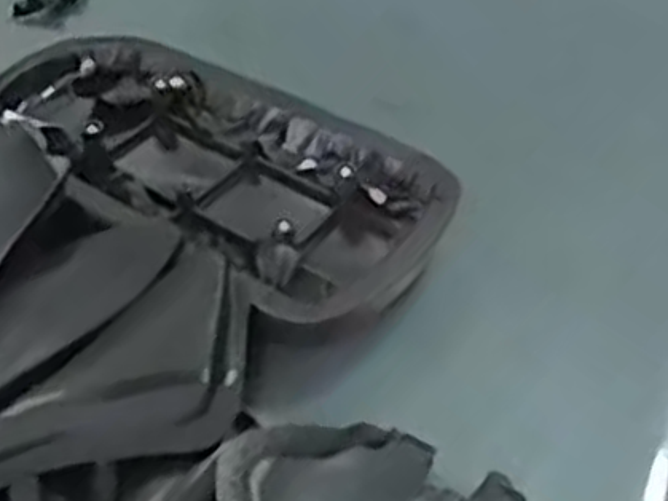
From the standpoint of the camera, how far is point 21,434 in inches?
19.35

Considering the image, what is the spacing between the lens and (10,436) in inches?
19.26

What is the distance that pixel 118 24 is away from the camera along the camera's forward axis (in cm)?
141.6

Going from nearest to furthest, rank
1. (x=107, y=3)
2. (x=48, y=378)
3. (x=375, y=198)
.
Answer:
(x=48, y=378) → (x=375, y=198) → (x=107, y=3)

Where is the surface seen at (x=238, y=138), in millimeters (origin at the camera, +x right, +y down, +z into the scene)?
(-56, -66, 675)

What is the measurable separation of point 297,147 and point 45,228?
16.0 centimetres

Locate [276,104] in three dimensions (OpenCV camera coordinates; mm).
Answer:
(-34, -86, 674)

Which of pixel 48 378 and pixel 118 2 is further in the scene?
pixel 118 2

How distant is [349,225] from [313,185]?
0.116 ft

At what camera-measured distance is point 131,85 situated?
2.250 feet

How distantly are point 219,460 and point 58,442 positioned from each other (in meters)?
0.07

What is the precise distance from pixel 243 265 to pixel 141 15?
2.970 feet

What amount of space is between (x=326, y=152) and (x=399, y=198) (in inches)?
2.27

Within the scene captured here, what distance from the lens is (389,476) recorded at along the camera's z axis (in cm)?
52.5

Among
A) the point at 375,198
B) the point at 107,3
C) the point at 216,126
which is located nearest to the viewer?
the point at 375,198

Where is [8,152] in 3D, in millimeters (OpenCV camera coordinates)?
(-174, -52, 616)

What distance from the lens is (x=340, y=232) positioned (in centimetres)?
61.9

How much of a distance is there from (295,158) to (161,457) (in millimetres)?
217

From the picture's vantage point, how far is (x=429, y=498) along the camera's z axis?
1.632 feet

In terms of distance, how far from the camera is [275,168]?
65.8cm

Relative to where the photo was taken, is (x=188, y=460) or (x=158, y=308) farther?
(x=158, y=308)

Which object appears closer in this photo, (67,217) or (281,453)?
(281,453)

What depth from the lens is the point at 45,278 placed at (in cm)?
56.4
